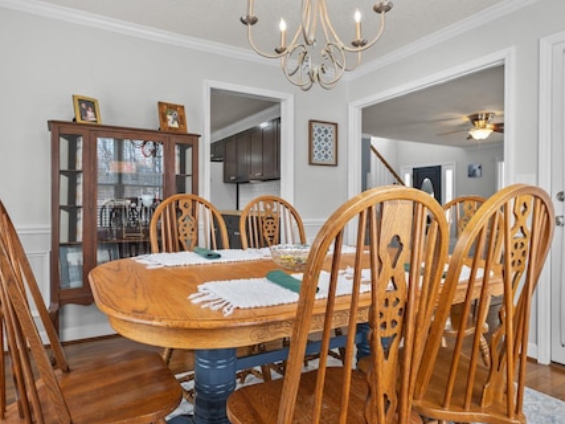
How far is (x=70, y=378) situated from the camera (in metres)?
1.27

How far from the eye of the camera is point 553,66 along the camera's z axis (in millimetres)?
2623

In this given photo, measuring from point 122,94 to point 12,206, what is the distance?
1.12 meters

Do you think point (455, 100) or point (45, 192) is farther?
point (455, 100)

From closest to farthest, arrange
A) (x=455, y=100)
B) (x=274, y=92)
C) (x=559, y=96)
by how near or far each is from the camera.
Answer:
(x=559, y=96), (x=274, y=92), (x=455, y=100)

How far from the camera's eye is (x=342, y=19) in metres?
3.03

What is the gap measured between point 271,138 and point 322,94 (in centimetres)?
113

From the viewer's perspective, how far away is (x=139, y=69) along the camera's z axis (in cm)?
323

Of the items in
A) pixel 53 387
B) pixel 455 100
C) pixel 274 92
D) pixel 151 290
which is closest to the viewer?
pixel 53 387

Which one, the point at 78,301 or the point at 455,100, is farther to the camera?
the point at 455,100

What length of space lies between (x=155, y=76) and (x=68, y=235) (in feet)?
4.68

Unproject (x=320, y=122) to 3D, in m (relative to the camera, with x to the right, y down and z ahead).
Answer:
(0.38, -0.90, 4.15)

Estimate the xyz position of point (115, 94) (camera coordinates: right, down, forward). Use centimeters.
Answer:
(-129, -90, 314)

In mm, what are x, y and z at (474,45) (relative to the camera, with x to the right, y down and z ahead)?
(1421, -1236, 3096)

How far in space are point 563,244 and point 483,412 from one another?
1.93 m

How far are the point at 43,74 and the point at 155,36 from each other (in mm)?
898

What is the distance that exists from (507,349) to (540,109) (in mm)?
2151

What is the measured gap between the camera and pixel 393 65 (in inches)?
149

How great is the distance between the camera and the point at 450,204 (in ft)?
8.46

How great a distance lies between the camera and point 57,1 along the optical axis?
2.79m

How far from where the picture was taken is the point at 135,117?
3.22m

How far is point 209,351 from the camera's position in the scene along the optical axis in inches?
56.4

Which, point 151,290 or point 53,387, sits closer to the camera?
point 53,387
